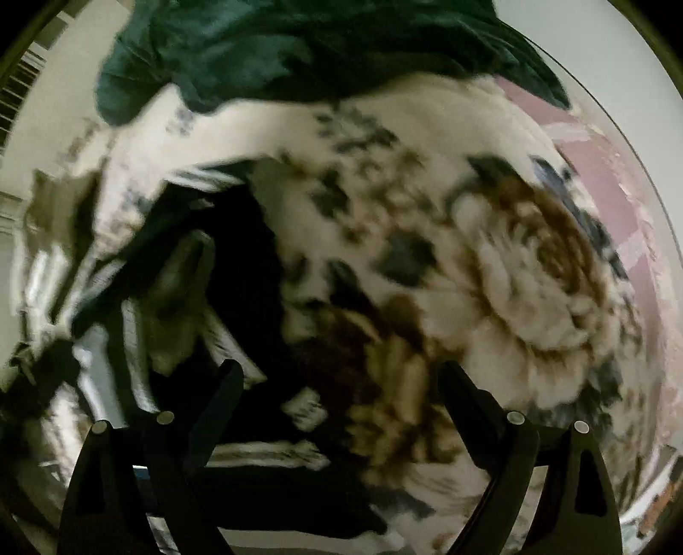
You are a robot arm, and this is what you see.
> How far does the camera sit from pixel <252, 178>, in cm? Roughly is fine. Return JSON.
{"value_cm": 24}
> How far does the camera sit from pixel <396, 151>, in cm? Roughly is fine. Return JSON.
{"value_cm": 23}
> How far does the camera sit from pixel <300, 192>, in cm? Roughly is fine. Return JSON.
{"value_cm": 24}
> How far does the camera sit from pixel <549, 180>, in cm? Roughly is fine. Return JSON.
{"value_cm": 19}
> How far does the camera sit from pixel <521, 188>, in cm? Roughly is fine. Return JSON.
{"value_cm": 19}
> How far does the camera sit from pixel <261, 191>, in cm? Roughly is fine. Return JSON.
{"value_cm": 24}
